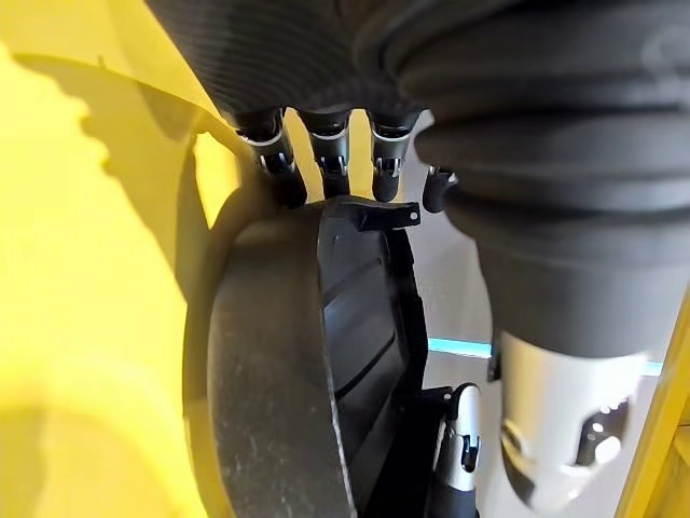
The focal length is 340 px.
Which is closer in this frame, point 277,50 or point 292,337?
point 277,50

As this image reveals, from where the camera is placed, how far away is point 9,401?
0.084 meters

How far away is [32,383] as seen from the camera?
88mm

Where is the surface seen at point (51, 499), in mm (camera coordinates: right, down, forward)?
(-86, 63, 95)

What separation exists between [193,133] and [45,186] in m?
0.051

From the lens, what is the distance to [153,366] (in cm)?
11.8

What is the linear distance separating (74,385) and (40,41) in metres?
0.090

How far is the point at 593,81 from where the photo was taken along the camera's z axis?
1.60 inches

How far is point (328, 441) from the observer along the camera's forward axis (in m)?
0.097

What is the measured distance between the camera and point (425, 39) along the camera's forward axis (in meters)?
0.050

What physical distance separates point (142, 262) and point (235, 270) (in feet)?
0.094

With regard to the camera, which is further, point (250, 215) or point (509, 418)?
point (250, 215)

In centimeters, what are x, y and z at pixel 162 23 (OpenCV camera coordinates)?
(-4.0, -5.4, 7.1)

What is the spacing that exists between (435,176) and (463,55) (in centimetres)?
11.9

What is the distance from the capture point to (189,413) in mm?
134

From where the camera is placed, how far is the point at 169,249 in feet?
0.388

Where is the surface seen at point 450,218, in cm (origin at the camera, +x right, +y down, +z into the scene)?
(2.0, -1.2, 6.8)

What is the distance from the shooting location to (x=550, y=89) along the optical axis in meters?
0.043

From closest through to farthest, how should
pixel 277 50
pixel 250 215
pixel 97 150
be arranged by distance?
pixel 277 50 → pixel 97 150 → pixel 250 215

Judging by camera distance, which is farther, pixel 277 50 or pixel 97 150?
pixel 97 150

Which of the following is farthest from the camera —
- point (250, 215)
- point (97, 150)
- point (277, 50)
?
point (250, 215)

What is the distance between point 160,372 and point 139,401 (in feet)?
0.035

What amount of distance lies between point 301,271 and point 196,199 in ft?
0.181
